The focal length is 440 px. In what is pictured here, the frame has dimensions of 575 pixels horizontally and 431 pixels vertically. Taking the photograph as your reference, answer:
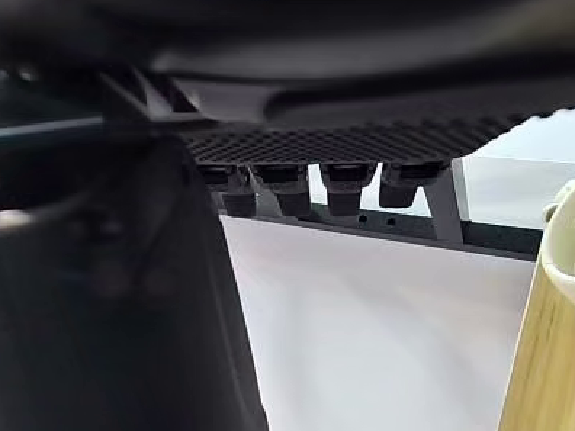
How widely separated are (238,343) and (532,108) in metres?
0.052

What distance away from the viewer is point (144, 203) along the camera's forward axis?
0.046 metres

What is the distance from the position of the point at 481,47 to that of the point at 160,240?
40 millimetres

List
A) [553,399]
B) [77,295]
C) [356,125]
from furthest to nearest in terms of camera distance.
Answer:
1. [553,399]
2. [356,125]
3. [77,295]

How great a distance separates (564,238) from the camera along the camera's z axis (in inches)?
9.34

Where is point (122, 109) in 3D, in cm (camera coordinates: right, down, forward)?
(-1.9, -1.2, 5.2)

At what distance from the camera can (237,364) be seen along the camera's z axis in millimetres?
60

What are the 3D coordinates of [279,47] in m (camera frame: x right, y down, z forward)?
(-0.001, -0.017, 0.048)

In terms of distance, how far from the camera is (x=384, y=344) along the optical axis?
393mm

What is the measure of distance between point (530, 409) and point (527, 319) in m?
0.063

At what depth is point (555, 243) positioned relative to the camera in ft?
0.776

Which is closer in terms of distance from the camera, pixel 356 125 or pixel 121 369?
pixel 121 369

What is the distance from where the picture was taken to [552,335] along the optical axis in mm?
297

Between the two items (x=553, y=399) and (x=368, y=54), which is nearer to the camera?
(x=368, y=54)

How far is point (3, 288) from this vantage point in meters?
0.039

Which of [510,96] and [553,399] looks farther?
[553,399]

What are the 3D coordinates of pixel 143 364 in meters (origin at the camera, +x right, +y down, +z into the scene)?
(-0.015, 0.016, 0.044)

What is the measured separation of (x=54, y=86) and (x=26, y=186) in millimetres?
11

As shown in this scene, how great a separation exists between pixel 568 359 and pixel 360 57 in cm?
32.3

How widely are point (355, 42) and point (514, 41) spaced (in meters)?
0.017

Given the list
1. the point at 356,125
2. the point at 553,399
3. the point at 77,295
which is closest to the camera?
the point at 77,295

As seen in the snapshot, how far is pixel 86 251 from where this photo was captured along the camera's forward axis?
0.041 m

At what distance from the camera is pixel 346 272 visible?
44.0cm
